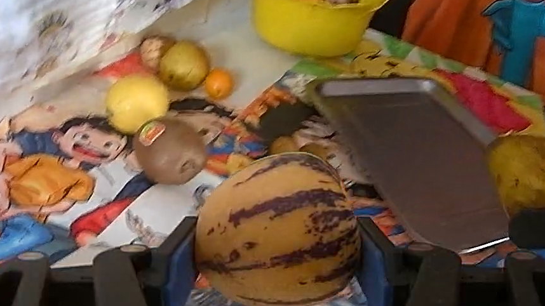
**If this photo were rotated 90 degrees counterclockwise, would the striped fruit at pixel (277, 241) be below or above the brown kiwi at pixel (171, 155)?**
above

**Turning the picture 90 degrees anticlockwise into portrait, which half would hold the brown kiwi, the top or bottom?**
bottom

